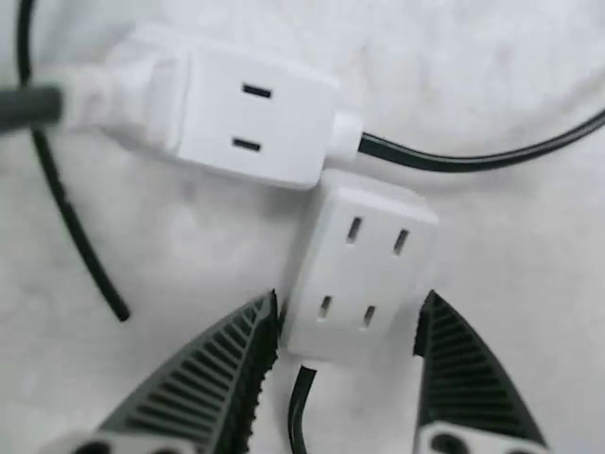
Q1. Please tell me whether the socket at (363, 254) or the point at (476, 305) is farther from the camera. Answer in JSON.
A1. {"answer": "point at (476, 305)"}

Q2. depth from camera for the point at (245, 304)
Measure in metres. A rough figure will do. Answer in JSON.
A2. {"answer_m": 0.12}

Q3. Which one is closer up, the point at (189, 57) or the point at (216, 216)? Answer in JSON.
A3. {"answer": "point at (189, 57)"}

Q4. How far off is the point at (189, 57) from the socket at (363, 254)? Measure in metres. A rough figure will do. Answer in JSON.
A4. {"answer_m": 0.05}

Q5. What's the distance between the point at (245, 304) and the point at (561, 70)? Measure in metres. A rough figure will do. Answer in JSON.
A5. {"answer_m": 0.10}

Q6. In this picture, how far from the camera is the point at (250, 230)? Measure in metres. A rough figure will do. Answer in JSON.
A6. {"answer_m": 0.12}

